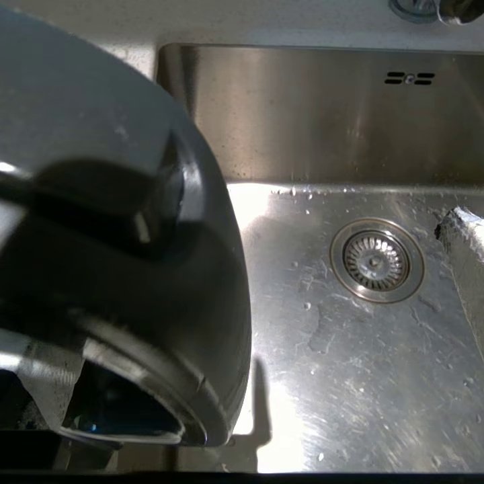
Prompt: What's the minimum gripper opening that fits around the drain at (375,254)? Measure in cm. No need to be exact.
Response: about 11 cm

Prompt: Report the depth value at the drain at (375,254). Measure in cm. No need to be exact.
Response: about 54 cm

